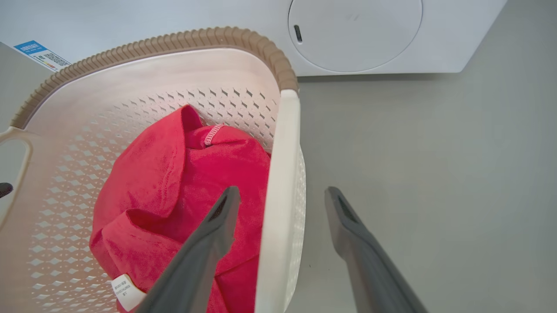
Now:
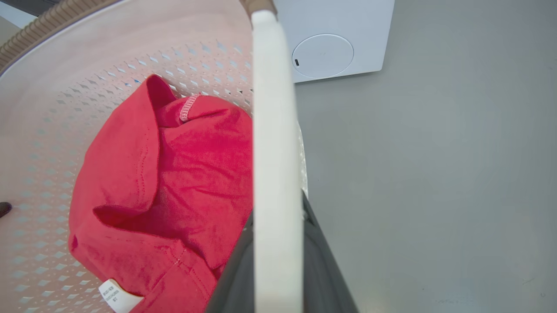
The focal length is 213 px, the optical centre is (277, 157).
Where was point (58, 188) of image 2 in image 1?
[82, 188]
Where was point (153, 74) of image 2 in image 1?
[187, 105]
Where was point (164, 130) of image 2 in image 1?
[190, 151]
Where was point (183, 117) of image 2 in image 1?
[207, 142]
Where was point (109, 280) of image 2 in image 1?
[123, 275]
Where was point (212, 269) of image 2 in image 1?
[216, 275]
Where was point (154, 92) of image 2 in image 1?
[186, 119]
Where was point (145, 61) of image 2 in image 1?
[183, 94]
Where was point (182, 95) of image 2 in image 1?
[208, 123]
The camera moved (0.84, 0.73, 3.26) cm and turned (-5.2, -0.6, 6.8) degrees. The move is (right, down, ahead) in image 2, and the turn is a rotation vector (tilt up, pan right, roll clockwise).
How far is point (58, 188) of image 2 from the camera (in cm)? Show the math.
Same point in image 1: (82, 188)
Lens distortion: too large to triangulate
Estimated depth ≈ 21.0 cm
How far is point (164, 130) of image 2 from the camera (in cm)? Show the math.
Same point in image 1: (190, 151)
Lens distortion: small
Without the rotation = (190, 151) rotated by (5.2, 0.6, -6.8) degrees = (191, 142)
Disparity in x = 191 - 164 = 27 px
Pixels from centre = 191 - 277 = -86 px
Depth = (focal length · move right - pixels from centre · move ahead) / disparity = (213 · 0.84 - (-86) · 3.26) / 27 = (178.92 - (-280.36)) / 27 = 459.28 / 27 = 17.0 cm
